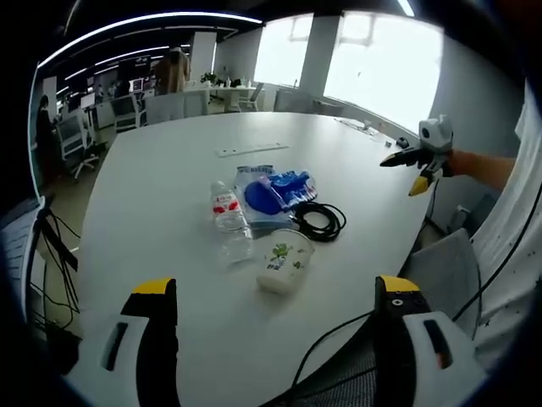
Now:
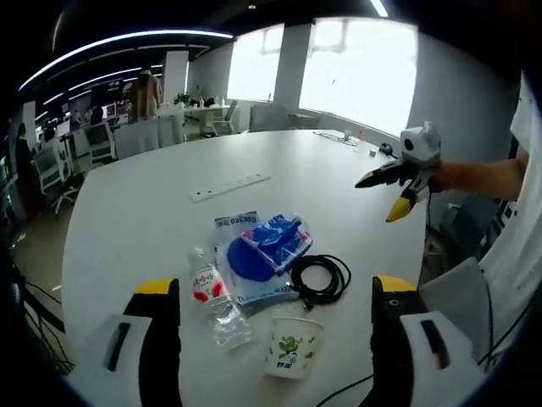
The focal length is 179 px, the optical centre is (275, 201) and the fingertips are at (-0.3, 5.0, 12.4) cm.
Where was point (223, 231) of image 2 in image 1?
[243, 176]
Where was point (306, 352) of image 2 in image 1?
[295, 260]
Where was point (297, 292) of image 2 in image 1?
[298, 225]
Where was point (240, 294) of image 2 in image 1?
[251, 218]
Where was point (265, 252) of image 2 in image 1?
[275, 190]
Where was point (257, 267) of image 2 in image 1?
[267, 203]
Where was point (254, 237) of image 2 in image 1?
[268, 179]
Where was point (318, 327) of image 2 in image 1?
[308, 245]
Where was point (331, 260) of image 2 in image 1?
[330, 210]
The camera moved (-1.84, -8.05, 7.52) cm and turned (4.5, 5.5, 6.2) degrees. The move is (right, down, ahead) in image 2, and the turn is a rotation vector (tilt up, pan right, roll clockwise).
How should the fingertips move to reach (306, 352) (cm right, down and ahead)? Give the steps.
Match in image 1: (295, 260)
Lens distortion: too large to triangulate
Depth by eye ≈ 15.3 cm
Right of the camera ≈ 3.7 cm
Down from the camera ≈ 17.8 cm
From the fingertips = (right, down, depth) − fingertips = (3.7, 17.8, 15.3) − (-0.3, 5.0, 12.4) = (4.0, 12.8, 2.9) cm
Would closing now pinch that exact spot? no
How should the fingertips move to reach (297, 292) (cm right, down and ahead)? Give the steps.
Match in image 1: (298, 225)
Lens distortion: too large to triangulate
Depth by eye ≈ 26.4 cm
Right of the camera ≈ 3.6 cm
Down from the camera ≈ 14.9 cm
From the fingertips = (right, down, depth) − fingertips = (3.6, 14.9, 26.4) − (-0.3, 5.0, 12.4) = (3.9, 9.9, 14.0) cm
Would closing now pinch that exact spot? no
